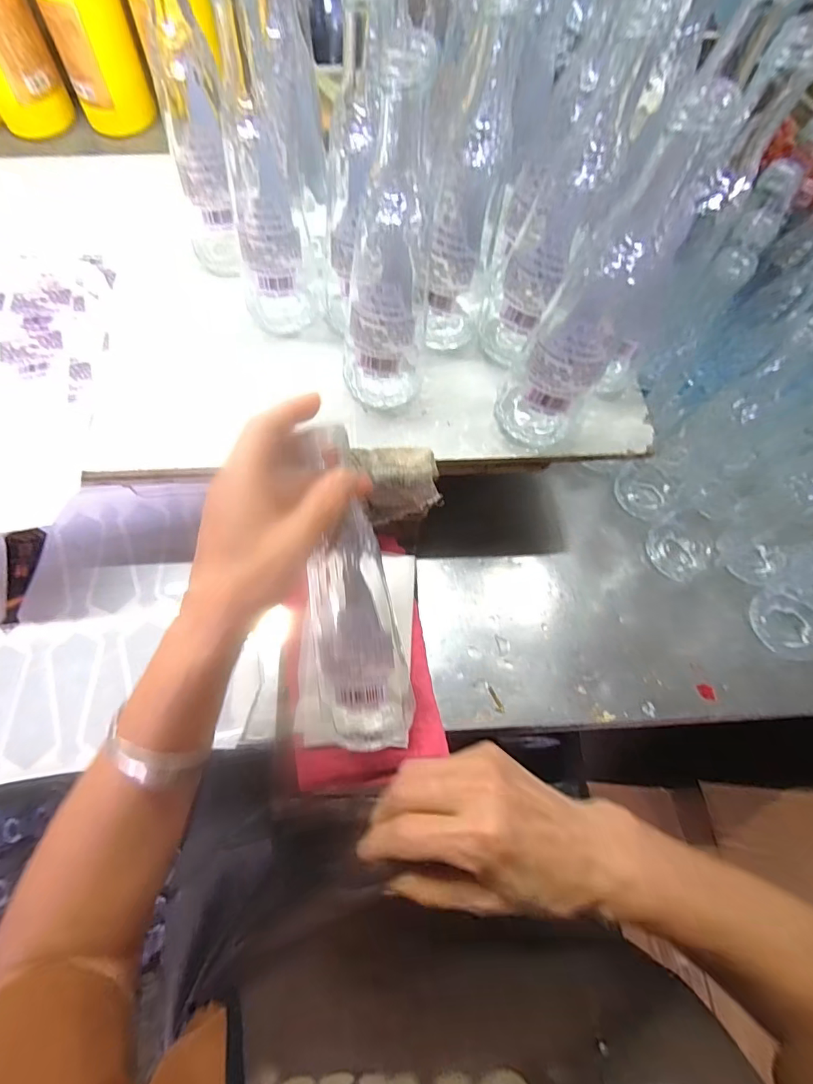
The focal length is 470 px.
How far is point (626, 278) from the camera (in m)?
0.289
